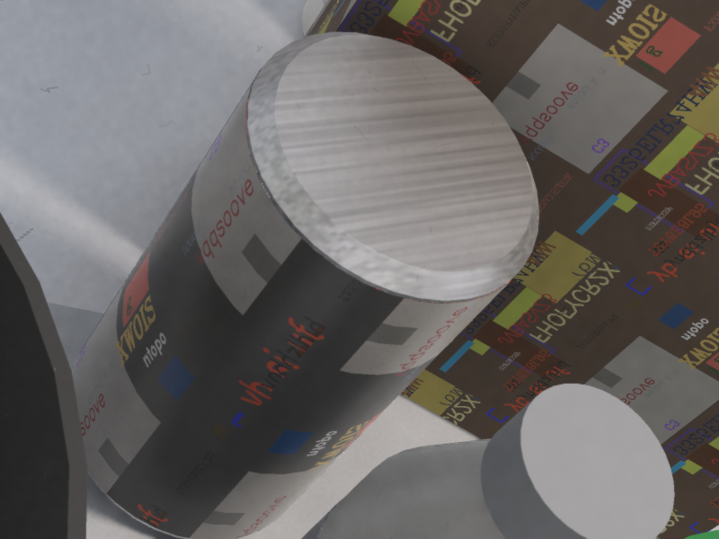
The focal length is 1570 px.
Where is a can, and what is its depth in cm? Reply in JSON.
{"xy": [300, 283], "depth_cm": 30.2}
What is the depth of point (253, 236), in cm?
30.3
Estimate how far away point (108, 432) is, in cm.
36.5
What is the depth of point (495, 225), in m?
0.313
